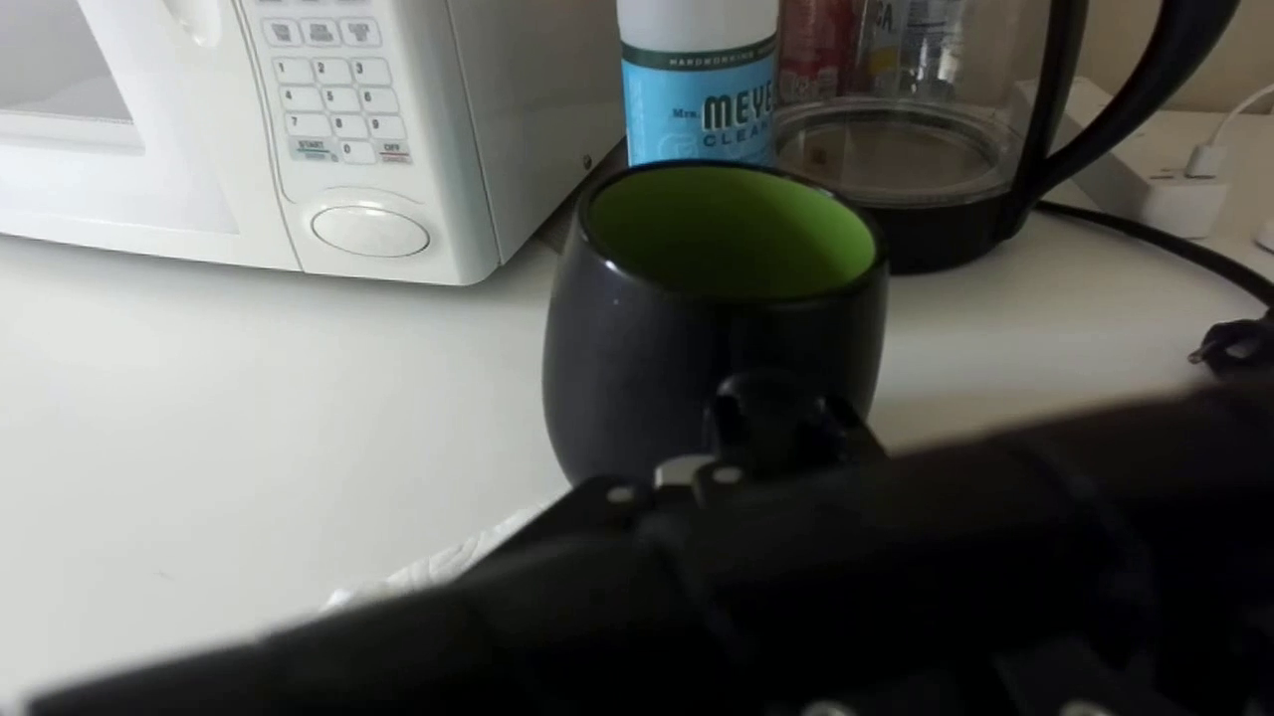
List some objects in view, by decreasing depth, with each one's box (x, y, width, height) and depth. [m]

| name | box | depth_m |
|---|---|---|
| beverage can | [779, 0, 78, 104] | 0.556 |
| beverage can | [865, 0, 102, 98] | 0.511 |
| glass electric kettle | [775, 0, 465, 273] | 0.444 |
| white power strip | [1012, 78, 217, 161] | 0.407 |
| white microwave | [0, 0, 624, 285] | 0.325 |
| blue cleaner bottle | [618, 0, 161, 166] | 0.273 |

